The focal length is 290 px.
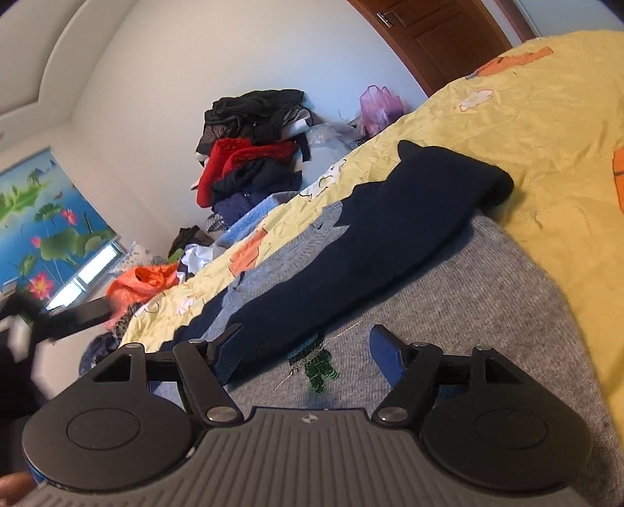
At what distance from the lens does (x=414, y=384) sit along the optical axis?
0.224 feet

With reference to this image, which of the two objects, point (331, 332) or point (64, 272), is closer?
point (331, 332)

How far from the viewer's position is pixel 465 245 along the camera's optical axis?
146 millimetres

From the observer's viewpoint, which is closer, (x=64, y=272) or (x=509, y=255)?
(x=509, y=255)

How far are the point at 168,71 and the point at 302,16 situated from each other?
3.861 ft

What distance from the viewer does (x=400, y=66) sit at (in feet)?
5.43

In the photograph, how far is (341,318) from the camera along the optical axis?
190 mm

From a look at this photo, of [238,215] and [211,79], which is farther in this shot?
[211,79]

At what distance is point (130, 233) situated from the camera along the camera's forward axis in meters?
2.36

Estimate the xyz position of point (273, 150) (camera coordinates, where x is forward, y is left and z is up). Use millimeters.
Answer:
(1583, 202, 639)

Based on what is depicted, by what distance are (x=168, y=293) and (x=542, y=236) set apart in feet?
2.58

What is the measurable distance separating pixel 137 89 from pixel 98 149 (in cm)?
82.7

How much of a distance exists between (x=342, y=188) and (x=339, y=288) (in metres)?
0.23

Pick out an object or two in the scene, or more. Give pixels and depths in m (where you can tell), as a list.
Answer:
- grey sweater [468, 296]: 0.124 m
- yellow bedspread [546, 117]

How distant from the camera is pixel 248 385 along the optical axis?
205 millimetres

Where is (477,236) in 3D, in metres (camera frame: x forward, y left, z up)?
(0.141, -0.094, 0.014)

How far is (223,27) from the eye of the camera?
1612mm

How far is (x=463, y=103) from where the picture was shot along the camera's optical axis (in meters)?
0.32
